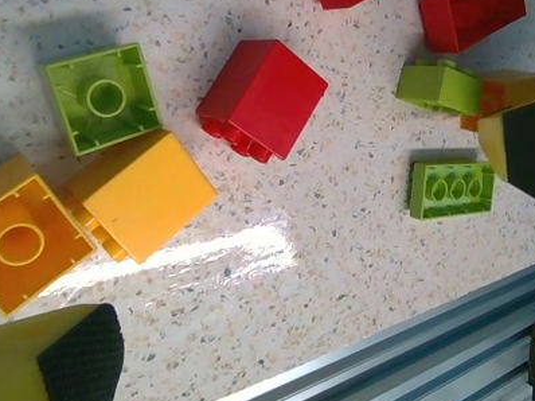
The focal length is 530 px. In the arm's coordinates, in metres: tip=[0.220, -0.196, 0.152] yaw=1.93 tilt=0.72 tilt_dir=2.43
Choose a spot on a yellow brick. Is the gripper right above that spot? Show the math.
Yellow brick: pixel (141, 195)
Where the gripper would land: (134, 201)
Error right in the picture: about 0.003 m
Error up in the picture: about 0.001 m
Picture right, in the arm's axes = (cos(yaw), sin(yaw)) = (cos(1.93), sin(1.93)) = (-0.352, 0.936)
Picture up, in the arm's axes = (-sin(yaw), cos(yaw)) = (-0.936, -0.352)
Move = error right * picture right + error up * picture up = 0.003 * (-0.352, 0.936) + 0.001 * (-0.936, -0.352) = (-0.002, 0.002) m
Target = tip + move = (0.220, -0.196) + (-0.002, 0.002) = (0.218, -0.194) m
Length of the move = sqrt((-0.002)^2 + 0.002^2) = 0.003 m
Lined up (within 0.02 m)? 0.003 < 0.02, so yes
